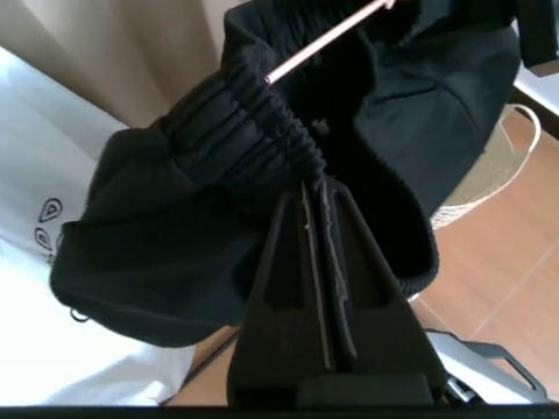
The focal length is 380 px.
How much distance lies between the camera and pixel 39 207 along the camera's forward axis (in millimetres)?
427

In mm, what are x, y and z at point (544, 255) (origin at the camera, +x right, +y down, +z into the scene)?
(929, 162, 1313)

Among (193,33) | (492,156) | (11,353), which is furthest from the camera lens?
(492,156)

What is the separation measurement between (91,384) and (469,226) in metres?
1.288

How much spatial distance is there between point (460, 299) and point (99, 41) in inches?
50.31

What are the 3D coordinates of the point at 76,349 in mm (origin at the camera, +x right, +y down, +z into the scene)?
(-253, 175, 470)

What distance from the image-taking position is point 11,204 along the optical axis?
15.41 inches

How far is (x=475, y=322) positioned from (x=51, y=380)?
4.074 ft

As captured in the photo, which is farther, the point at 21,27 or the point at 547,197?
the point at 547,197

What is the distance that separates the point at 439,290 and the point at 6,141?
1.275 m

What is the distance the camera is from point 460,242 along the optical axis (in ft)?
4.433

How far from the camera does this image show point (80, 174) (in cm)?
48.7

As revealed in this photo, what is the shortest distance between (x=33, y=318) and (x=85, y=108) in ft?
0.909

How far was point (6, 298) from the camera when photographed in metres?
0.366

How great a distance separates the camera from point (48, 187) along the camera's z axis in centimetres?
43.4

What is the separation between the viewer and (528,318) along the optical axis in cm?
124.6

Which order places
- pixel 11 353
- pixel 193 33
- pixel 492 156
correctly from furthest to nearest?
pixel 492 156 → pixel 193 33 → pixel 11 353

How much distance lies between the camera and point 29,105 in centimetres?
43.1

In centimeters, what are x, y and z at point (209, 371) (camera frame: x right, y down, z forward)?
(-21.9, 50.2, 117.0)

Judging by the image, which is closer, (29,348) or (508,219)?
(29,348)

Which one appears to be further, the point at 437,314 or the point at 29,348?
the point at 437,314

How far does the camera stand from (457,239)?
135.7 cm

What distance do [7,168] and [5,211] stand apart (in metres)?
0.044
